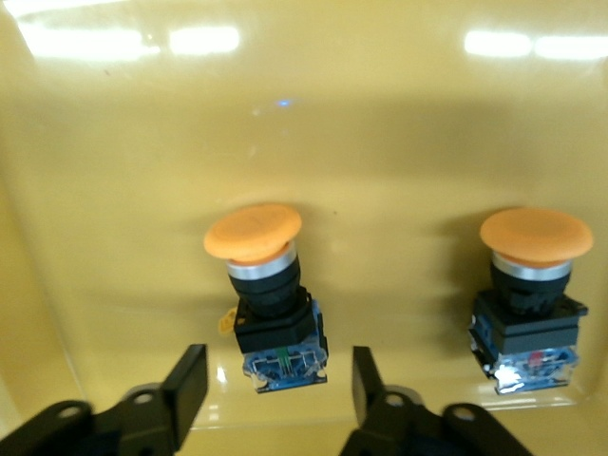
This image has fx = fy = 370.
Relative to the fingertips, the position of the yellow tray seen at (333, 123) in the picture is higher.
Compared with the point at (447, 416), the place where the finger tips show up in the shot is higher.
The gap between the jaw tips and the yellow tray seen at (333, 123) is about 0.11 m.
